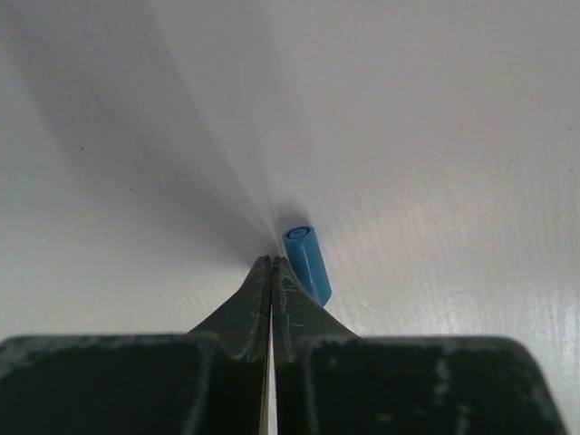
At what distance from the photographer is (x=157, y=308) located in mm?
154

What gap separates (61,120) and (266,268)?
83 millimetres

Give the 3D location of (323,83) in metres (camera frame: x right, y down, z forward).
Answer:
(0.011, -0.043, 0.127)

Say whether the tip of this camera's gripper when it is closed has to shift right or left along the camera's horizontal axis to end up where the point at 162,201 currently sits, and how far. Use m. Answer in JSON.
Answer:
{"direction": "left", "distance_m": 0.038}

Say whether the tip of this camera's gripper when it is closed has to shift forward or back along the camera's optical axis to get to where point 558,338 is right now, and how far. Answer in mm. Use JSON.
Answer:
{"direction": "forward", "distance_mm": 31}

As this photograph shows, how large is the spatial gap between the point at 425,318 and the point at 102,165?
0.464 ft

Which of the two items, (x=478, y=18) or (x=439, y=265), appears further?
(x=439, y=265)

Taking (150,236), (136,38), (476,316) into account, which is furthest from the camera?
(476,316)

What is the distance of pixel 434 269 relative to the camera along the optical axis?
0.159m

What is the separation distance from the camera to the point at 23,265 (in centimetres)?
14.1

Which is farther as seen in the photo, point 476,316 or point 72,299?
point 476,316

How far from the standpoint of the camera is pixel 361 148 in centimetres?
13.6

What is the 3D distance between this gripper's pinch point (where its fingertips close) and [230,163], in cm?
4.2

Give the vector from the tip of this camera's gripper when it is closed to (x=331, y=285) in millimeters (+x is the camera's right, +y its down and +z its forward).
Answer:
(23, 9, 8)

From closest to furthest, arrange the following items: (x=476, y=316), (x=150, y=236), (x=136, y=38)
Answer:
(x=136, y=38), (x=150, y=236), (x=476, y=316)

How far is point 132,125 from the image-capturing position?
0.412 feet

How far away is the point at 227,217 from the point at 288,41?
0.205 ft

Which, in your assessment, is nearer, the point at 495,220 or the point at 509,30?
the point at 509,30

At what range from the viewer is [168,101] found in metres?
0.124

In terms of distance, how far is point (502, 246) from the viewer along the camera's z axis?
15.7cm

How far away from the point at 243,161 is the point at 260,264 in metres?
0.036

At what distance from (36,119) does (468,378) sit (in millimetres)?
139

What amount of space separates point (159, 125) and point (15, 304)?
3.67 inches

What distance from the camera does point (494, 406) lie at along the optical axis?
31 mm

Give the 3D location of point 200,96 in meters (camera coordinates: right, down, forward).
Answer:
(-0.029, -0.039, 0.124)

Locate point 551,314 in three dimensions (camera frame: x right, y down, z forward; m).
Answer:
(0.115, 0.043, 0.174)

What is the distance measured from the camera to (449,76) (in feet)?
0.426
